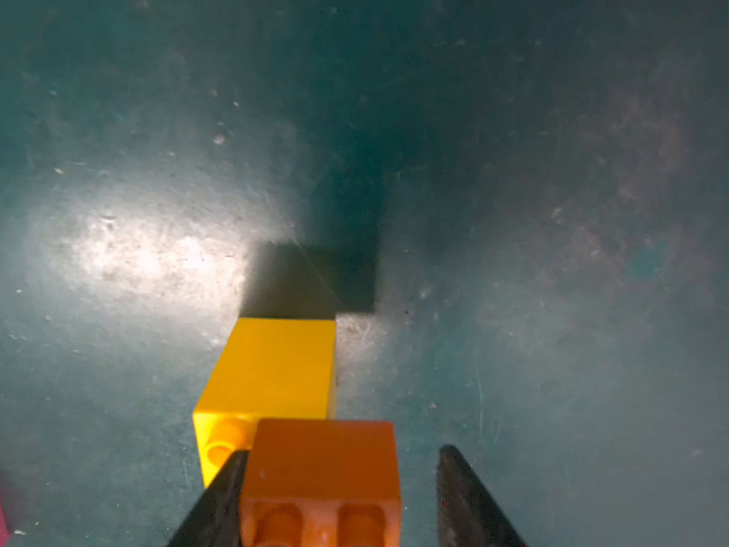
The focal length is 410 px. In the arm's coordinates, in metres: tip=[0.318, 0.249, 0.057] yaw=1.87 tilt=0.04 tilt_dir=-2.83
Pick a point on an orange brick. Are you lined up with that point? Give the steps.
Orange brick: pixel (320, 470)
Where the gripper would land: (332, 476)
Error right in the image ≈ -0.003 m
Error up in the image ≈ 0.018 m
Image right, in the arm's axes = (cos(yaw), sin(yaw)) = (cos(1.87), sin(1.87)) = (-0.295, 0.956)
Image up, in the arm's axes = (-sin(yaw), cos(yaw)) = (-0.956, -0.295)
Move = error right × image right + error up × image up = -0.003 × (-0.295, 0.956) + 0.018 × (-0.956, -0.295) = (-0.016, -0.008) m
Goal = tip + move = (0.318, 0.249) + (-0.016, -0.008) = (0.302, 0.241) m
Length of the move = √((-0.016)² + (-0.008)²) = 0.018 m
Lined up (within 0.02 m)? 0.018 < 0.02, so yes
